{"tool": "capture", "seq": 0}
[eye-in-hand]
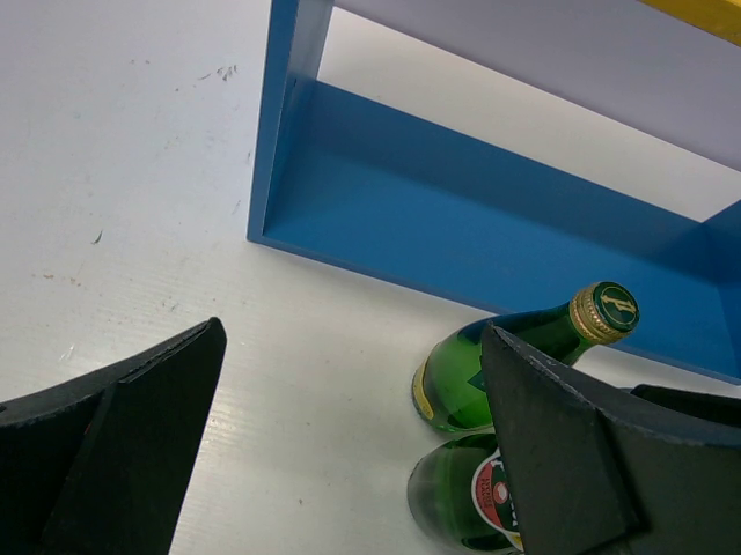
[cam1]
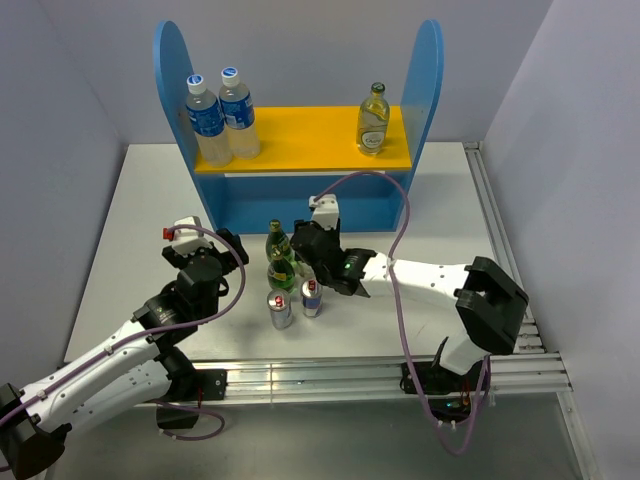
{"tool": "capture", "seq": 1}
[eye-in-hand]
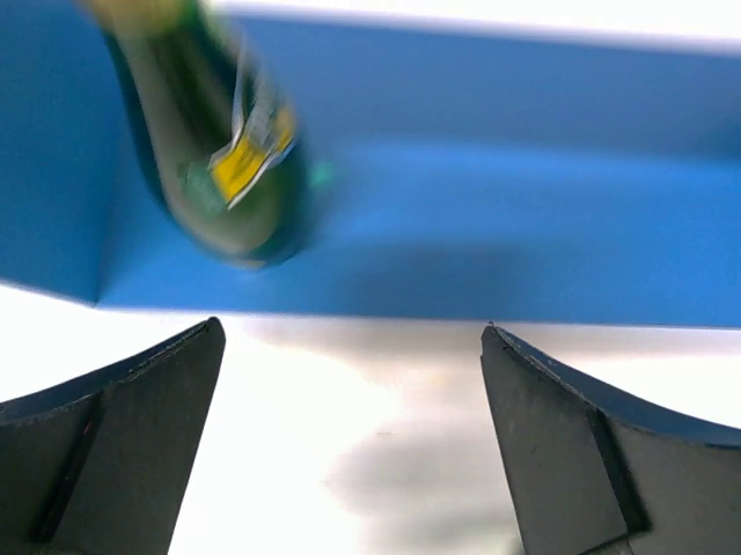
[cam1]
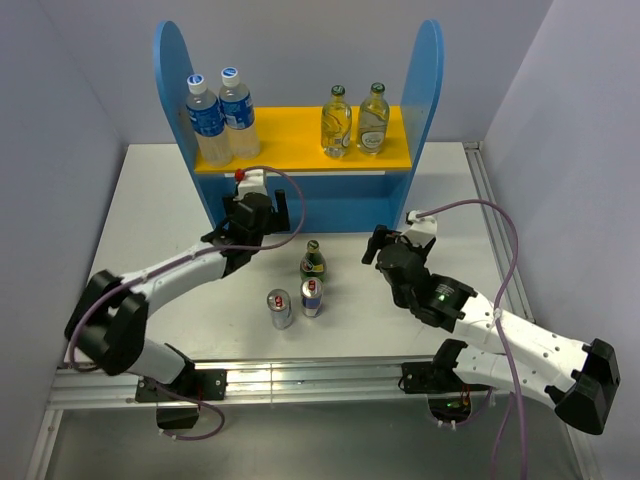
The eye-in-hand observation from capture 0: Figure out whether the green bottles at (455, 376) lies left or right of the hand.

right

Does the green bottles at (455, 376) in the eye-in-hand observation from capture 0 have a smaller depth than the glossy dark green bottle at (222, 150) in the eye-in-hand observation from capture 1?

no

